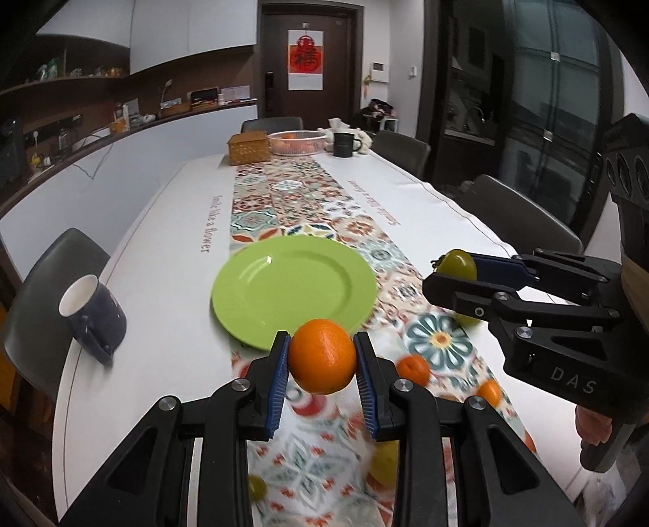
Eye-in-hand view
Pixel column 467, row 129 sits 220.2 cm from the camera.
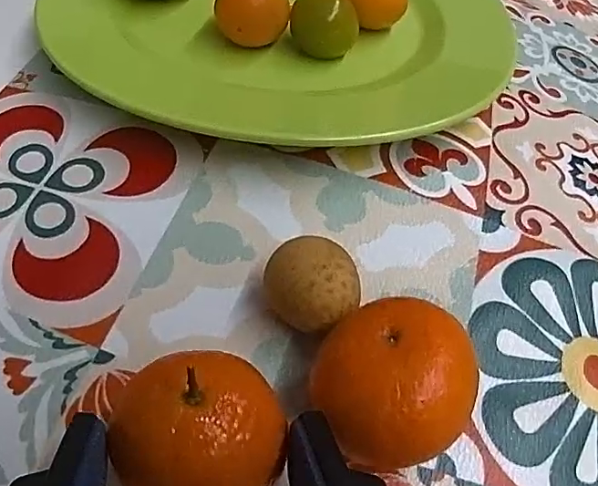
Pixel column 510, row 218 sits 19.5 cm from the camera.
